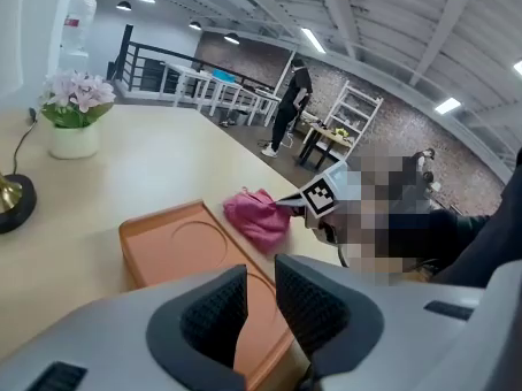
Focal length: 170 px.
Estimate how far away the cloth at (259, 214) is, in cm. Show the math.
Real size ≈ 10.3 cm
Edge pixels: (240, 234), (273, 201)
Size in pixels = √((273 − 240)² + (234 − 201)²) = 47 px
Depth = focal length × real size ÷ size in pixels = 170 × 10.3 ÷ 47 = 37.3 cm
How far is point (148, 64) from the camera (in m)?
3.023
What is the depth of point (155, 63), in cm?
310.4
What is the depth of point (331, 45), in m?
3.841
